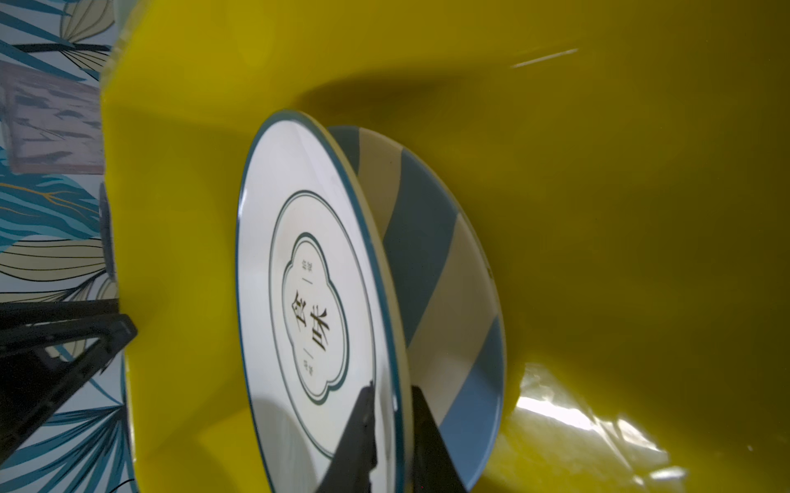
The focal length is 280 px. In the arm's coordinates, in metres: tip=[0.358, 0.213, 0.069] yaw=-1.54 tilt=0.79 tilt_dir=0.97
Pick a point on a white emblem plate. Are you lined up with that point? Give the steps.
White emblem plate: at (307, 298)
Going straight down, the gripper lands at: (423, 370)
Error right in the picture ≈ -0.071 m
Error up in the picture ≈ 0.018 m
Picture right, in the arm's axes = (cos(yaw), sin(yaw)) = (cos(-1.54), sin(-1.54)) = (0.031, -1.000)
Picture up, in the arm's axes = (-sin(yaw), cos(yaw)) = (1.000, 0.031)
Move = error right × picture right + error up × picture up = -0.071 × (0.031, -1.000) + 0.018 × (1.000, 0.031) = (0.016, 0.072) m
Goal = tip + move = (0.358, 0.213) + (0.016, 0.072) = (0.374, 0.285) m
Length of the move = √(0.016² + 0.072²) = 0.074 m
Lined up (within 0.02 m)? 0.074 ≥ 0.02, so no
